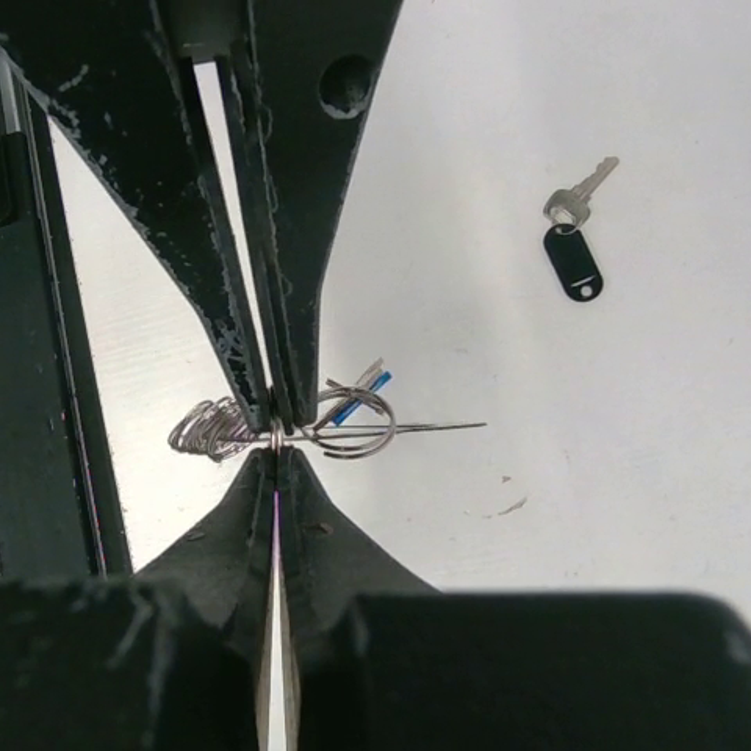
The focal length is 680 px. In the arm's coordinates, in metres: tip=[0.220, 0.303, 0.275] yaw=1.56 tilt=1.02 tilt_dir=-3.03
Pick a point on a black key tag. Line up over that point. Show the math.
Black key tag: pixel (565, 243)
Where the gripper would land: (362, 465)
Offset right in the image ≈ 0.120 m
Offset up in the image ≈ 0.127 m
Image right, in the arm's axes = (cos(yaw), sin(yaw)) = (cos(1.56), sin(1.56)) = (0.011, 1.000)
Image up, in the arm's axes = (-sin(yaw), cos(yaw)) = (-1.000, 0.011)
Move = offset right × image right + offset up × image up = 0.120 × (0.011, 1.000) + 0.127 × (-1.000, 0.011) = (-0.126, 0.121) m
Goal = tip + move = (0.220, 0.303) + (-0.126, 0.121) = (0.094, 0.424) m
Distance to move = √((-0.126)² + 0.121²) = 0.175 m
Lined up before the move (within 0.02 m)? 0.175 ≥ 0.02, so no
